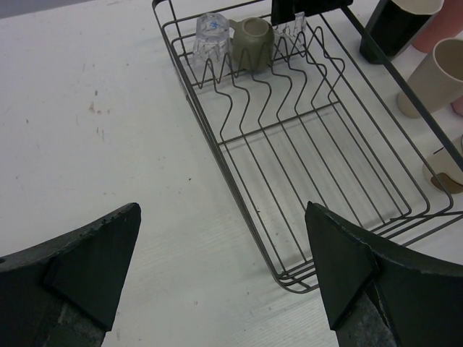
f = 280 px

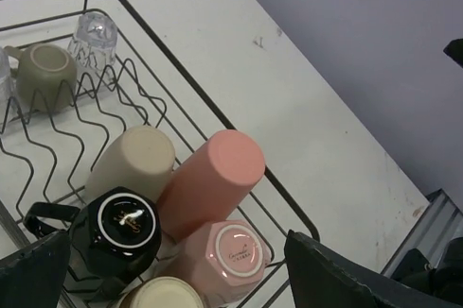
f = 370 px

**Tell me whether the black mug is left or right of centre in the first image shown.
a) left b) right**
b) right

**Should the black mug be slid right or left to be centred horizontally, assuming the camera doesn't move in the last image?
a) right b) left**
a) right

